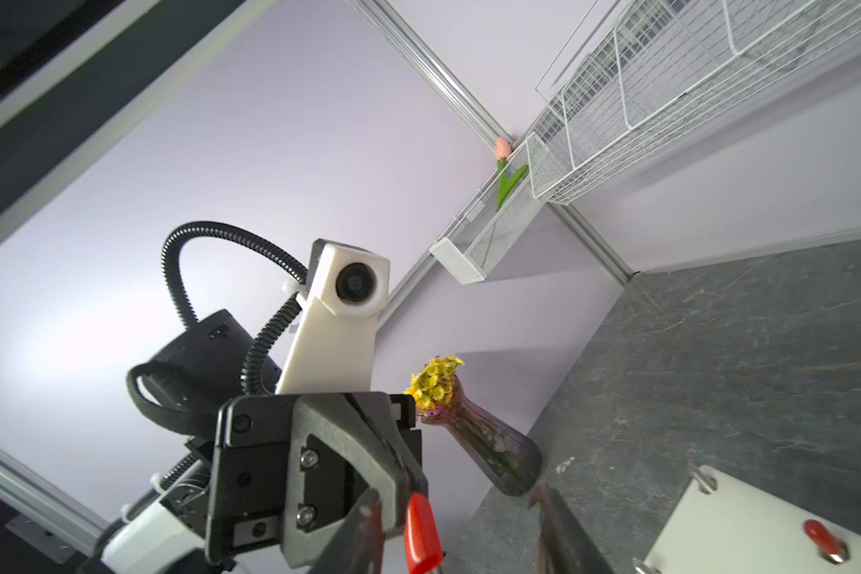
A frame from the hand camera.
In the end effector's own frame, reaching the screw located at (x=308, y=514) takes a move of 2.4 inches left, 1.8 inches down and 1.2 inches forward.
